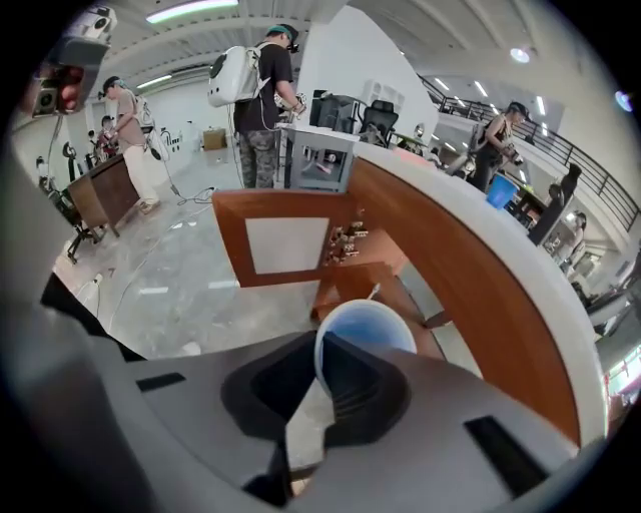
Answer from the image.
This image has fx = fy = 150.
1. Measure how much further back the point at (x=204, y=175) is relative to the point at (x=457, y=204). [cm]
174.4
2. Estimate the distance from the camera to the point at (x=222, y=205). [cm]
22.5
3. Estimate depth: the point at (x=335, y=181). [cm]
105.1
